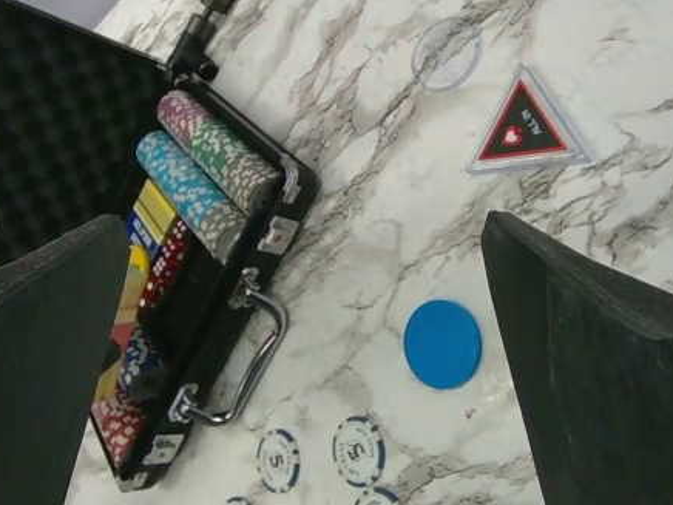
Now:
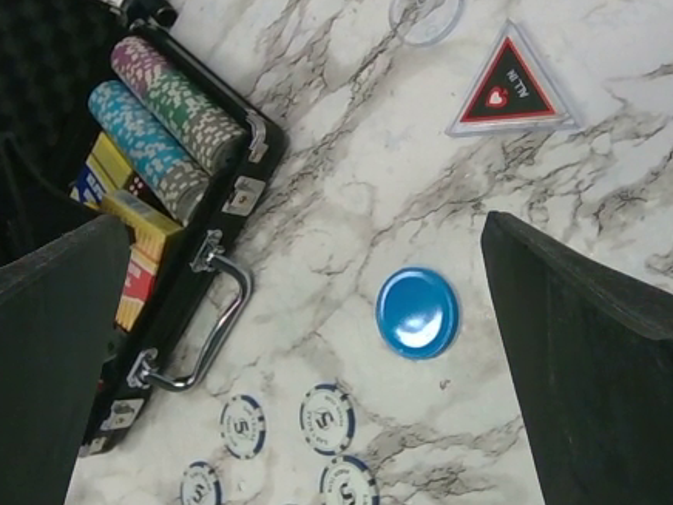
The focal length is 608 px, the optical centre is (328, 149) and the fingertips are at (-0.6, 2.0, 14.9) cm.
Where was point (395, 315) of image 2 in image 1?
[422, 347]
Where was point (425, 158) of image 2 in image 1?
[447, 195]
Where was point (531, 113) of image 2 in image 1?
[545, 149]
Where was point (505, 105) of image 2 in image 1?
[520, 143]
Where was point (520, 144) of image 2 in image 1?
[536, 179]
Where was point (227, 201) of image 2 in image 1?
[262, 240]
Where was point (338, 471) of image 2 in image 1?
[370, 503]
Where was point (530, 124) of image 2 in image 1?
[544, 159]
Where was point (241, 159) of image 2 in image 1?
[276, 200]
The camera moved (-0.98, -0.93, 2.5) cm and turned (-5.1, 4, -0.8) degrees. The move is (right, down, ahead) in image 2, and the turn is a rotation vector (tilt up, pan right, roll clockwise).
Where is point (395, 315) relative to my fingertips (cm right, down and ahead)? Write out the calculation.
Match in image 1: (422, 347)
Lens distortion: small
With the camera's turn undone = (422, 347) rotated by (5.1, -4, 0.8) degrees = (375, 288)
Parallax in y = 288 - 315 = -27 px
Pixels from centre = 288 - 149 = 139 px
Depth = (focal length * move down - pixels from centre * move ahead) / parallax = (608 * (-0.93) - 139 * 2.5) / (-27) = (-565.44 - 347.5) / (-27) = -912.94 / (-27) = 33.8 cm
Right of the camera = (x - centre x) * depth / focal length = (395 - 328) * 33.8 / 608 = 3.7 cm
Down from the camera = (y - centre y) * depth / focal length = (315 - 149) * 33.8 / 608 = 9.2 cm
From the fingertips = (right, down, depth) - fingertips = (3.7, 9.2, 33.8) - (-0.6, 2.0, 14.9) = (4.3, 7.2, 18.9) cm
Between the fingers? no
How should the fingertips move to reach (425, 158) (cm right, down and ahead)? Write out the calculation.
Match in image 1: (447, 195)
Lens distortion: small
With the camera's turn undone = (447, 195) rotated by (5.1, -4, 0.8) degrees = (403, 142)
Parallax in x = 403 - 425 = -22 px
Pixels from centre = 403 - 328 = 75 px
Depth = (focal length * move right - pixels from centre * move ahead) / parallax = (608 * (-0.98) - 75 * 2.5) / (-22) = (-595.84 - 187.5) / (-22) = -783.34 / (-22) = 35.6 cm
Right of the camera = (x - centre x) * depth / focal length = (425 - 328) * 35.6 / 608 = 5.7 cm
Down from the camera = (y - centre y) * depth / focal length = (158 - 149) * 35.6 / 608 = 0.5 cm
From the fingertips = (right, down, depth) - fingertips = (5.7, 0.5, 35.6) - (-0.6, 2.0, 14.9) = (6.3, -1.5, 20.7) cm
Between the fingers? no
